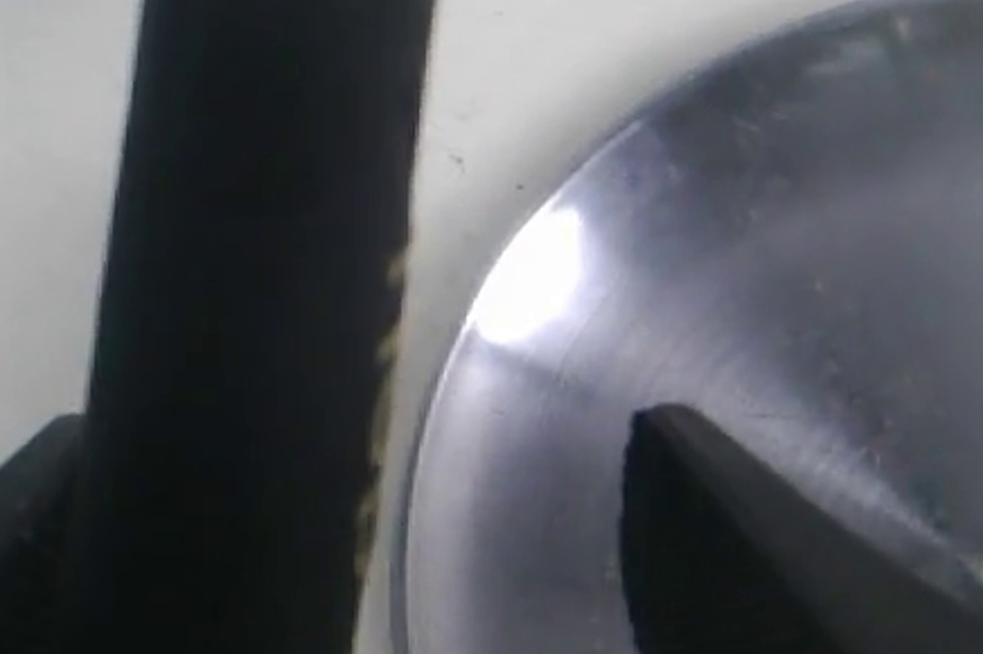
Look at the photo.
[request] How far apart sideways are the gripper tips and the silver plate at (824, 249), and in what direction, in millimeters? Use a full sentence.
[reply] The side-to-side move that centers the gripper on the silver plate at (824, 249) is 89 millimeters to the right.
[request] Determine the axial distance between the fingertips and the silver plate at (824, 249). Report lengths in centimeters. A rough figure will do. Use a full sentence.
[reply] The forward distance from the fingertips along the approach axis to the silver plate at (824, 249) is 10 centimeters.
